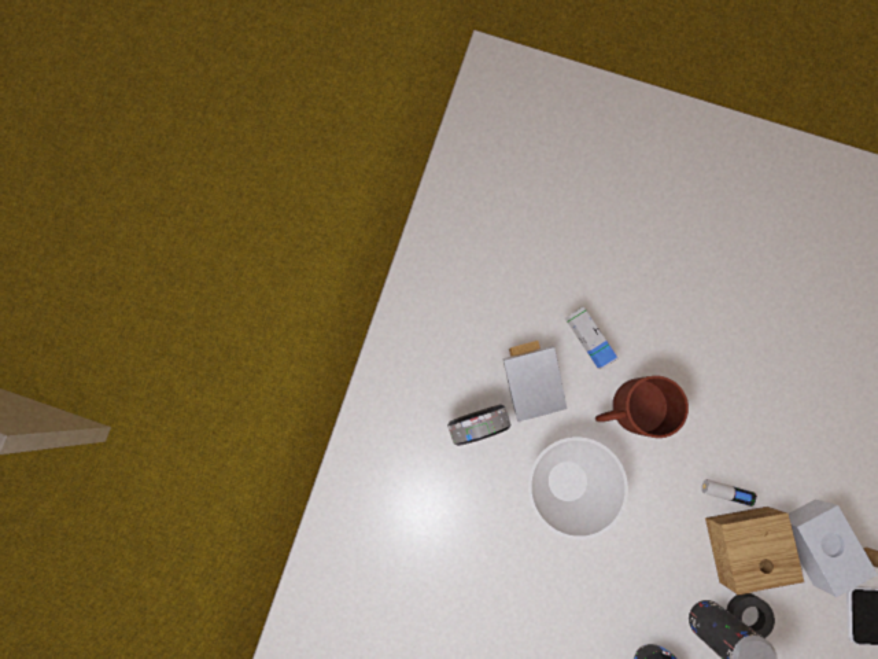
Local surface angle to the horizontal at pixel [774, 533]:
1 degree
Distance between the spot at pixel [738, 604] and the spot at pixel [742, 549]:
0.087m
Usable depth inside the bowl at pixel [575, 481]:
0.063m
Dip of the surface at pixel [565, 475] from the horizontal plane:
0 degrees
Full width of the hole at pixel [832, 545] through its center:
0.032m
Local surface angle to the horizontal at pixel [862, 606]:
0 degrees
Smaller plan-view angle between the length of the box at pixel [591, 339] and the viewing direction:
30 degrees
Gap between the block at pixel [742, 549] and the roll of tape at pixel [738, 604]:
0.018m
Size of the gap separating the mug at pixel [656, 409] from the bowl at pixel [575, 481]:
0.033m
